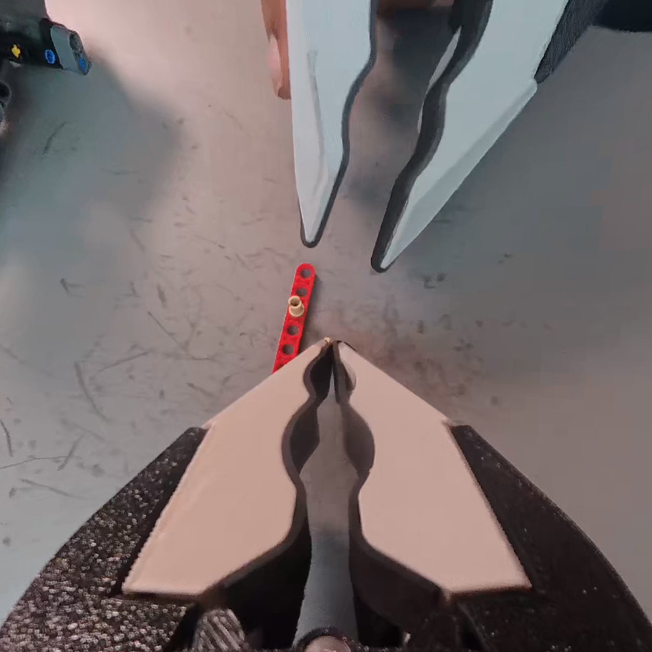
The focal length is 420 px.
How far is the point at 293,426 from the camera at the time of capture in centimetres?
9.5

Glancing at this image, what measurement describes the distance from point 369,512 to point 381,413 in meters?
0.03

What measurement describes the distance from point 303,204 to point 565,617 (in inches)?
4.76

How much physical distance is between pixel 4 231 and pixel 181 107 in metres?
0.09

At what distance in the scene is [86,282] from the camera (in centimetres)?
17.7

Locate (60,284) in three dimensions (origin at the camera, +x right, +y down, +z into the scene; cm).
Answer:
(-10.5, -1.4, 17.7)

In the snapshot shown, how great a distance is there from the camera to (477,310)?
0.564ft

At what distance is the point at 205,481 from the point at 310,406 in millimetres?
32

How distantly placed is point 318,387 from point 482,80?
9.3 centimetres

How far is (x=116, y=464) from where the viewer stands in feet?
0.51

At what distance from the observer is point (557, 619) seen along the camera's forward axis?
53mm

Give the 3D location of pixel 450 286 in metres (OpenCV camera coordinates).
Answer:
(0.052, -0.014, 0.175)

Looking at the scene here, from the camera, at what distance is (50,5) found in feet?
0.72

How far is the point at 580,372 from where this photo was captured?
0.16 m

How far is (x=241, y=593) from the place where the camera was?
59mm

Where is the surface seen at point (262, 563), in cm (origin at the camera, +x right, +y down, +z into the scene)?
(-1.0, 3.8, 6.2)

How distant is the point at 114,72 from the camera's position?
0.21 metres
